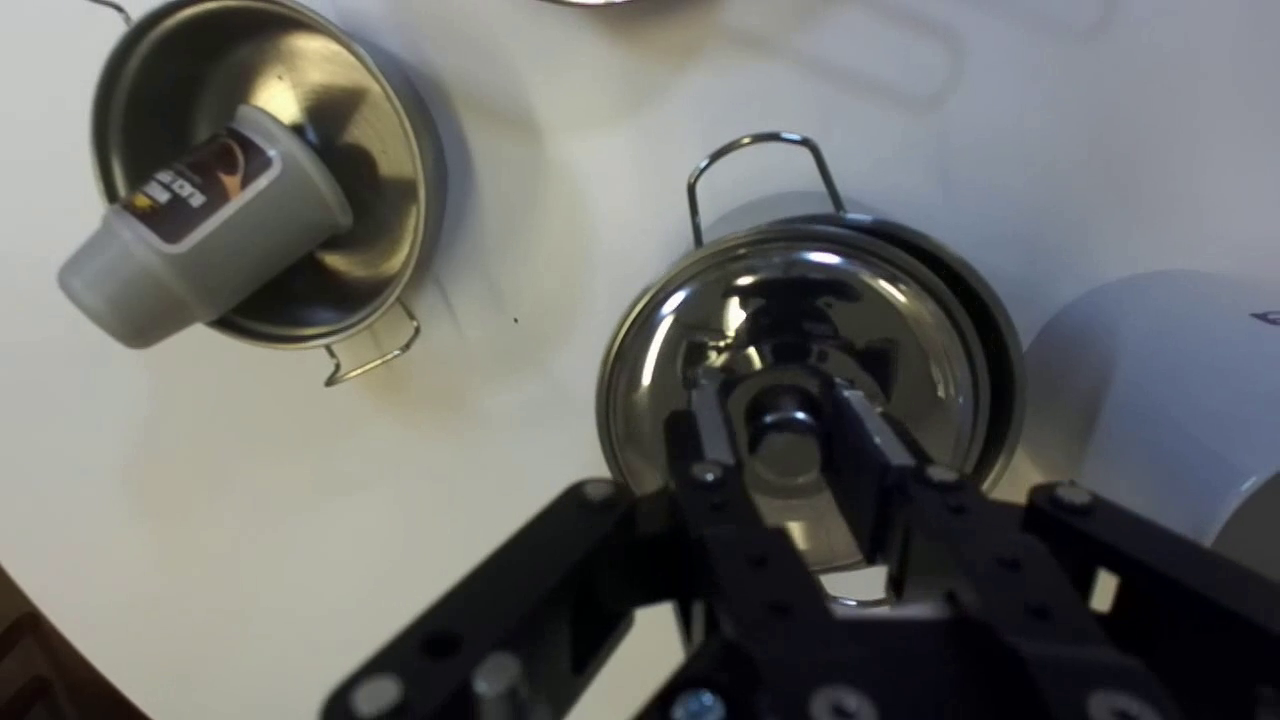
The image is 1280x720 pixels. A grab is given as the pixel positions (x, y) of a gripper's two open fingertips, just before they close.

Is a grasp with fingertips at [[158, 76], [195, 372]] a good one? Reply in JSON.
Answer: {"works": true}

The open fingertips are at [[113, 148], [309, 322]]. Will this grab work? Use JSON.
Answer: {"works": true}

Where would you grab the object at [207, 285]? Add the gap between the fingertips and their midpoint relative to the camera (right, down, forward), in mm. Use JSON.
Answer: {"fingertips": [[137, 155], [304, 291]], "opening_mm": 58, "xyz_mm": [-121, -40, 212]}

